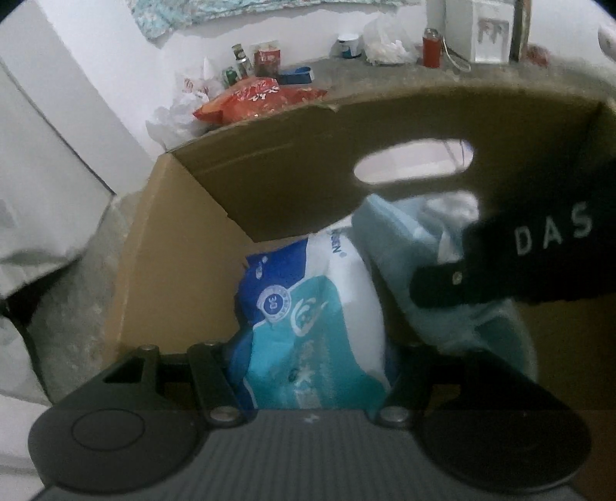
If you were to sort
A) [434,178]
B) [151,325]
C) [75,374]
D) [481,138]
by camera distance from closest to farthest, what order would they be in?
[151,325] < [481,138] < [434,178] < [75,374]

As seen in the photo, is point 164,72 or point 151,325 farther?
point 164,72

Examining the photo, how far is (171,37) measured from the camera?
36.61 inches

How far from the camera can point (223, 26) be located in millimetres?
954

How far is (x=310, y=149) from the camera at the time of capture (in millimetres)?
166

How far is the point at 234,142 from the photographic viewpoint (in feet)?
0.521

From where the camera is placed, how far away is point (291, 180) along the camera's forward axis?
7.42 inches

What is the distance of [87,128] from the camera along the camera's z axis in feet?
2.431

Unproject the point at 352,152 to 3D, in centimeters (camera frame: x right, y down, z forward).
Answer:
(2.6, -7.0, 16.8)

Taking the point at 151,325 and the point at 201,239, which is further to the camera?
the point at 201,239

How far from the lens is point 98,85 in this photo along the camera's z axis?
62.7cm

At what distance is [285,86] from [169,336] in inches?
50.32

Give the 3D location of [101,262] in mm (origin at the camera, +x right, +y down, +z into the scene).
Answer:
(-807, -10, 901)

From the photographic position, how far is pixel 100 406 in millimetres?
54

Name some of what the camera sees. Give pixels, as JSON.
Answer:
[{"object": "wet-wipe pack", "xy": [316, 308]}]

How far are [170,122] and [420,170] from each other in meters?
1.109

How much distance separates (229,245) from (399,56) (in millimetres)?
1302

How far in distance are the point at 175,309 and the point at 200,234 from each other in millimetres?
56
